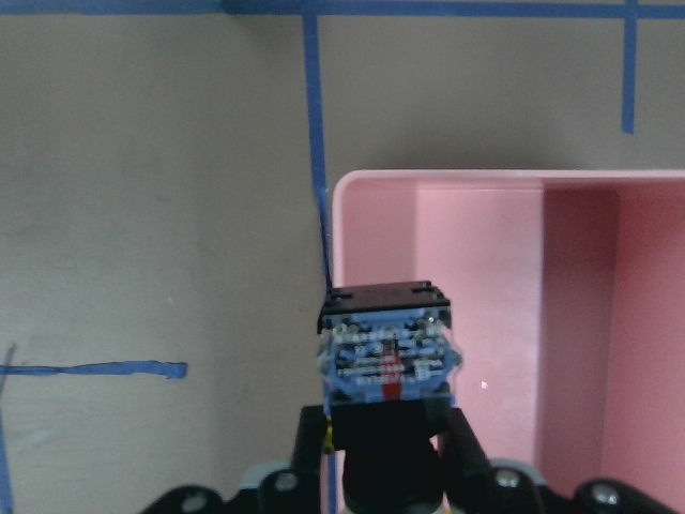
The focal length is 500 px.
Depth to pixel (366, 454), please.
5.3 in
Let me know the depth of pixel (188, 259).
13.6 in
What depth does the camera see pixel (212, 440) at?
14.3 in
How far back from the lens is pixel (94, 218)?
13.2 in
the depth at pixel (595, 271)?
15.0 in
what's the real distance pixel (94, 218) to pixel (366, 454)
10.9 in
Taking depth into account, what's the distance between pixel (188, 259) and pixel (595, 271)?
11.9 in
